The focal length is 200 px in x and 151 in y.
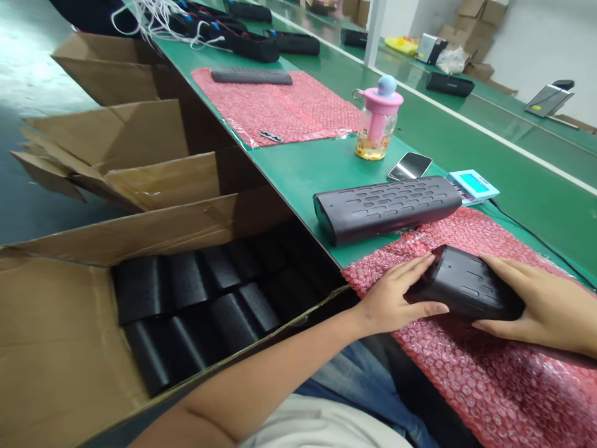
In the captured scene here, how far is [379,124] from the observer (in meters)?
0.368

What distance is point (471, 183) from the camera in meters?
0.320

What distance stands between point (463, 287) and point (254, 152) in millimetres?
511

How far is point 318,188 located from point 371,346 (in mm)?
382

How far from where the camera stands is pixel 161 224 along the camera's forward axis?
0.694m

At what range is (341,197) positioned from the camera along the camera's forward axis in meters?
0.261

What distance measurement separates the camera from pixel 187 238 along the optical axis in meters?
0.853

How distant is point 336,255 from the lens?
1.028ft

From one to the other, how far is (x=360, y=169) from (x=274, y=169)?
0.181 metres

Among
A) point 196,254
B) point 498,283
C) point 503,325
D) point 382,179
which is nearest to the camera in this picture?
point 503,325

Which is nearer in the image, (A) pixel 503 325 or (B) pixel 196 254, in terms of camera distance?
(A) pixel 503 325

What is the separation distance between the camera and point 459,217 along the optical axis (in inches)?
12.32

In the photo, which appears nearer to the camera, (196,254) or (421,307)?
(421,307)

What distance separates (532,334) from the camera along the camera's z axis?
0.372ft

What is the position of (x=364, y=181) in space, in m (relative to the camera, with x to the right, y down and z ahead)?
(0.135, -0.124, 0.409)

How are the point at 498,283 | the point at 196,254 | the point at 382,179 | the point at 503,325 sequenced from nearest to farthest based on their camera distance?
the point at 503,325
the point at 498,283
the point at 382,179
the point at 196,254

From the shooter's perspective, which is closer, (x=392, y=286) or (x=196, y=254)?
(x=392, y=286)

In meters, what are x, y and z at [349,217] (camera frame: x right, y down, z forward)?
(0.060, -0.011, 0.243)

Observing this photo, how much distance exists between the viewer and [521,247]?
25.6 cm

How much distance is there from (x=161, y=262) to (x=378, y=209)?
80.9 cm

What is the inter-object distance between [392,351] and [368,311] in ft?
0.526

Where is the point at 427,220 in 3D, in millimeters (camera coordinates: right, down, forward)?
(191, -8, 261)

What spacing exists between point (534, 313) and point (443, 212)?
0.194m
